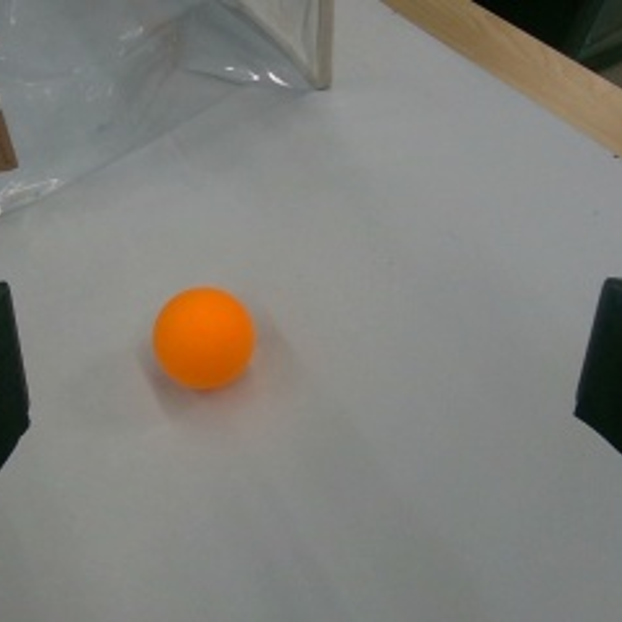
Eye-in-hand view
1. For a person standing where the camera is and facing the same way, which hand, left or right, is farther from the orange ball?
Right
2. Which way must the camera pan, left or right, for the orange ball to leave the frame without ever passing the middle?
Right
